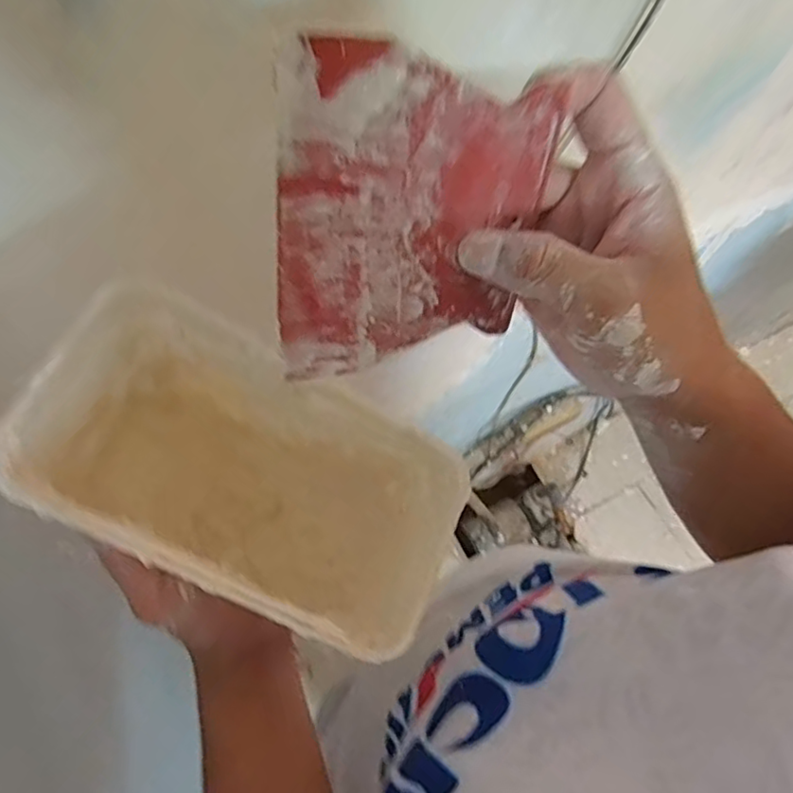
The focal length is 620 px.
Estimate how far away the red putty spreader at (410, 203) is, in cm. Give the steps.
Endpoints: (355, 36), (355, 371)
Actual size ≈ 12.5 cm
Size in the image = 371 − 36 = 335 px
Depth = focal length × actual size / size in the image = 620 × 12.5 / 335 = 23.1 cm
